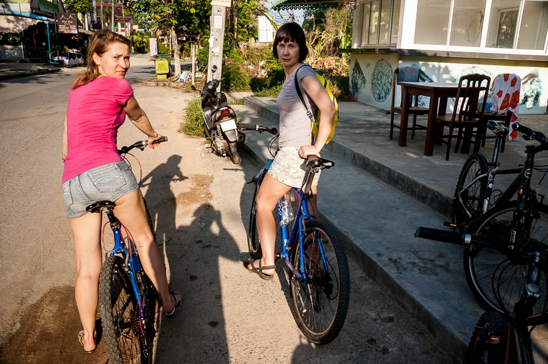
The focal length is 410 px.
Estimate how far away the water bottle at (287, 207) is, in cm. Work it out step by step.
Opposite edges: (288, 191), (287, 224)
Actual size: about 23.2 cm
Size in pixels = sqrt((288 - 287)^2 + (224 - 191)^2) = 33 px
Depth = focal length * actual size / size in pixels = 410 * 23.2 / 33 = 288.2 cm
